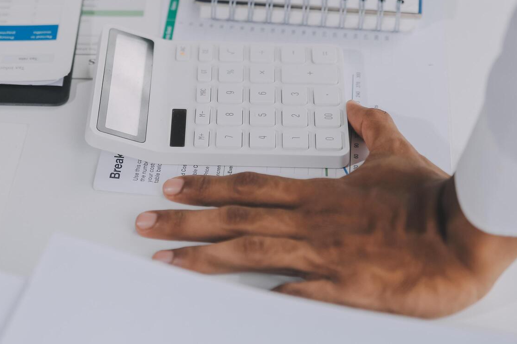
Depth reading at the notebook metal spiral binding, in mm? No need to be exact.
about 429mm
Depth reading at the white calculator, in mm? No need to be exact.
about 393mm
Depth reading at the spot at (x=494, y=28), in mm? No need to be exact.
about 434mm
